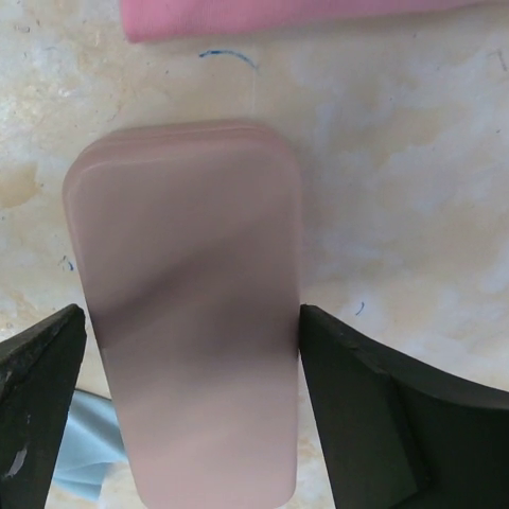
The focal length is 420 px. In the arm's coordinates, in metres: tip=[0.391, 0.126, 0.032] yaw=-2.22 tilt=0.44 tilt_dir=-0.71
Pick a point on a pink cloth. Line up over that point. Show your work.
Pink cloth: pixel (151, 20)
Where the gripper would land: (193, 314)
Gap right in the picture ≈ -0.011 m
Gap up in the picture ≈ 0.092 m
Picture right, in the arm's axes = (cos(yaw), sin(yaw)) = (cos(-2.22), sin(-2.22)) = (-0.605, -0.797)
Picture up, in the arm's axes = (-sin(yaw), cos(yaw)) = (0.797, -0.605)
Move = gap right * picture right + gap up * picture up = -0.011 * (-0.605, -0.797) + 0.092 * (0.797, -0.605) = (0.080, -0.047) m
New position = tip + move = (0.391, 0.126) + (0.080, -0.047) = (0.471, 0.079) m
Distance to move = sqrt(0.080^2 + (-0.047)^2) = 0.093 m
Lined up before moving (within 0.02 m)? 0.093 >= 0.02, so no
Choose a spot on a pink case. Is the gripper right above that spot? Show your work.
Pink case: pixel (183, 212)
Where the gripper would land: (193, 314)
Gap right in the picture ≈ -0.002 m
Gap up in the picture ≈ 0.042 m
Picture right, in the arm's axes = (cos(yaw), sin(yaw)) = (cos(-2.22), sin(-2.22)) = (-0.605, -0.797)
Picture up, in the arm's axes = (-sin(yaw), cos(yaw)) = (0.797, -0.605)
Move = gap right * picture right + gap up * picture up = -0.002 * (-0.605, -0.797) + 0.042 * (0.797, -0.605) = (0.035, -0.024) m
New position = tip + move = (0.391, 0.126) + (0.035, -0.024) = (0.426, 0.102) m
Distance to move = sqrt(0.035^2 + (-0.024)^2) = 0.042 m
Lined up (within 0.02 m)? 0.042 >= 0.02, so no
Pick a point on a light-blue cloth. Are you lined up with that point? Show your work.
Light-blue cloth: pixel (91, 445)
Where the gripper would land: (193, 314)
Gap right in the picture ≈ -0.048 m
Gap up in the picture ≈ -0.083 m
Picture right, in the arm's axes = (cos(yaw), sin(yaw)) = (cos(-2.22), sin(-2.22)) = (-0.605, -0.797)
Picture up, in the arm's axes = (-sin(yaw), cos(yaw)) = (0.797, -0.605)
Move = gap right * picture right + gap up * picture up = -0.048 * (-0.605, -0.797) + (-0.083) * (0.797, -0.605) = (-0.037, 0.088) m
New position = tip + move = (0.391, 0.126) + (-0.037, 0.088) = (0.354, 0.214) m
Distance to move = sqrt((-0.037)^2 + 0.088^2) = 0.095 m
Lined up (within 0.02 m)? 0.095 >= 0.02, so no
